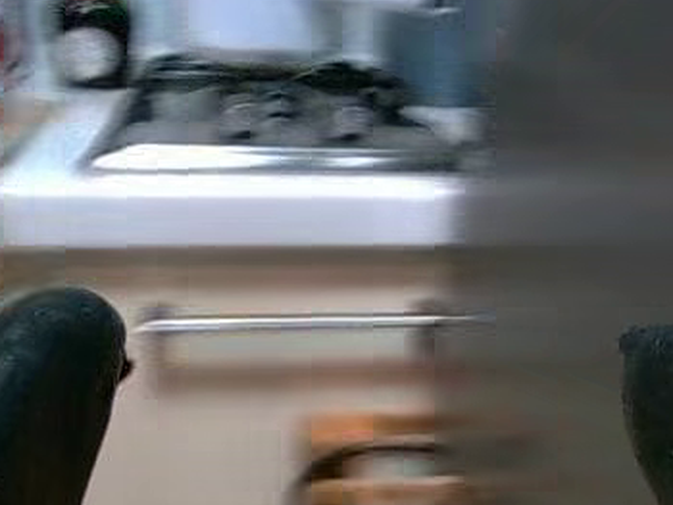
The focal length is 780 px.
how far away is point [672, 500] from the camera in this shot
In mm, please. 91 millimetres.
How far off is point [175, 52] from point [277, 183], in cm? 39.4 centimetres.
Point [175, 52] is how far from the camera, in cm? 86.9 centimetres.
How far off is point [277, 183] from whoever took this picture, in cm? 54.4 centimetres.
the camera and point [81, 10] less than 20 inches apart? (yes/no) No.
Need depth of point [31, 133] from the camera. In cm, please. 62.8 centimetres.
